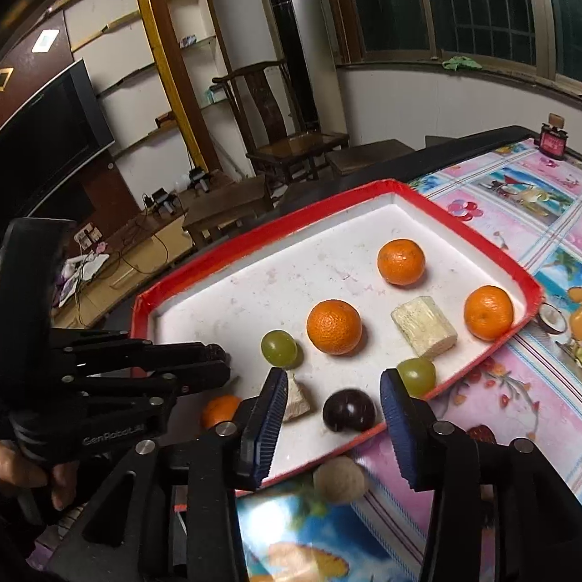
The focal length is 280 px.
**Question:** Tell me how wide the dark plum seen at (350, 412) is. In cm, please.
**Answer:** Something like 3.0cm.

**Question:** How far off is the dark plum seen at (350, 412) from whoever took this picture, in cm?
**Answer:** The depth is 14.2cm.

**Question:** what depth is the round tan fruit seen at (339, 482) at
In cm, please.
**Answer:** Depth: 11.7cm.

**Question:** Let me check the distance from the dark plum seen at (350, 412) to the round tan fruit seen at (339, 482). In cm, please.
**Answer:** It's about 3.9cm.

